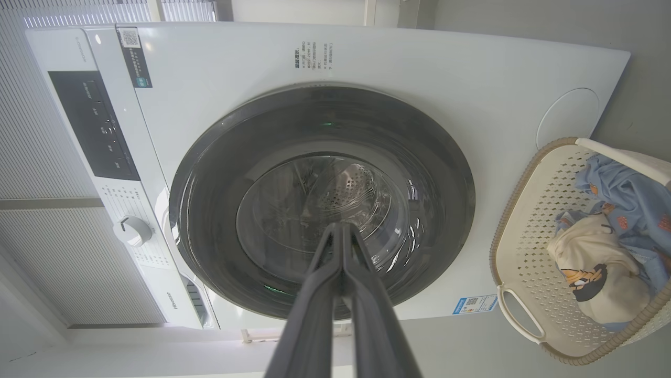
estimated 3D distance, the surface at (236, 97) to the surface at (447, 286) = 21.9 in.
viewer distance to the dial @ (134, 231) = 16.6 in.
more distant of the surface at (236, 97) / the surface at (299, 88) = The surface at (236, 97).
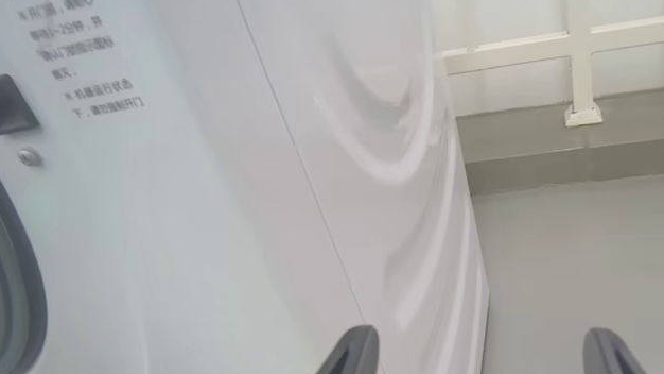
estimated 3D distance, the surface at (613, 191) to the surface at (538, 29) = 14.5 in.
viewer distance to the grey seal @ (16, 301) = 12.6 in.
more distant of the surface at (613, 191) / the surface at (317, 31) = The surface at (613, 191).
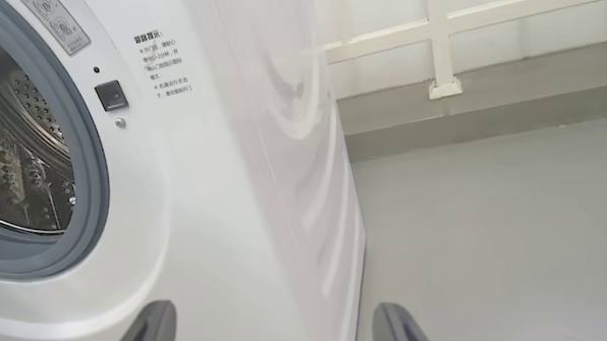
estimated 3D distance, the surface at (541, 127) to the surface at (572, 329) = 23.8 in.
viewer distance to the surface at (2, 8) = 15.7 in.
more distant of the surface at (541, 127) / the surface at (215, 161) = The surface at (541, 127).
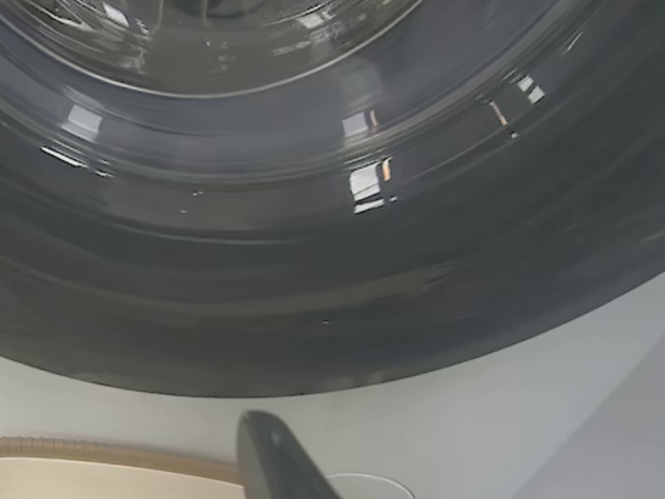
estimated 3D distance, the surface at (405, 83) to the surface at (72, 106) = 5.7 in.
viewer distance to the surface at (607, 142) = 12.5 in.
